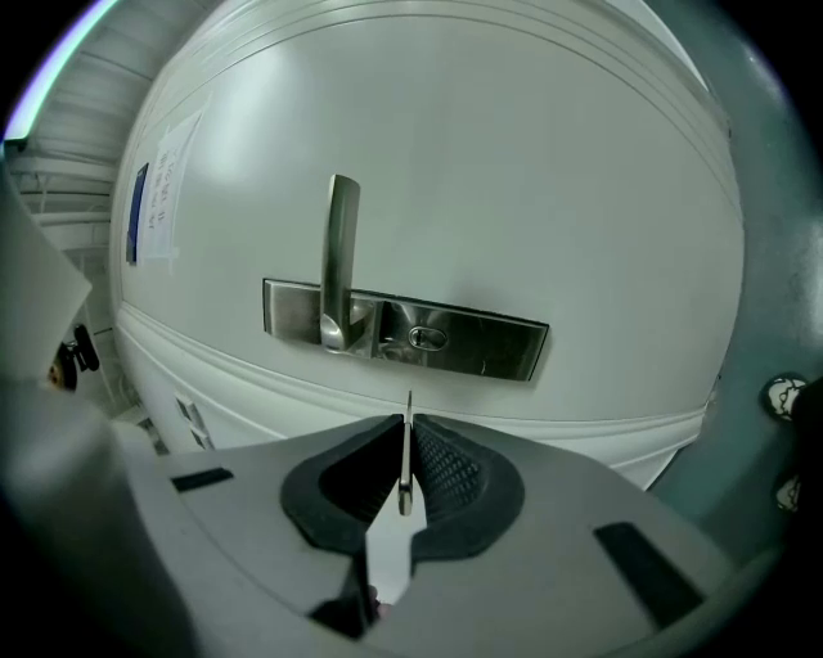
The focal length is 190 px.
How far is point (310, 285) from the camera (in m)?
0.191
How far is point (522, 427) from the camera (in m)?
0.218
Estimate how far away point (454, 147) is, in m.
0.147
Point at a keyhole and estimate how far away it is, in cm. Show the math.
Pixel: (427, 338)
Edge pixels: (409, 338), (448, 338)
Size in the image = 448 - 409 = 39 px
True size ≈ 3.8 cm
Depth = focal length * true size / size in the image = 190 * 3.8 / 39 = 18.5 cm
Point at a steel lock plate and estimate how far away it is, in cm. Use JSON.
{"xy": [495, 345], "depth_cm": 18.3}
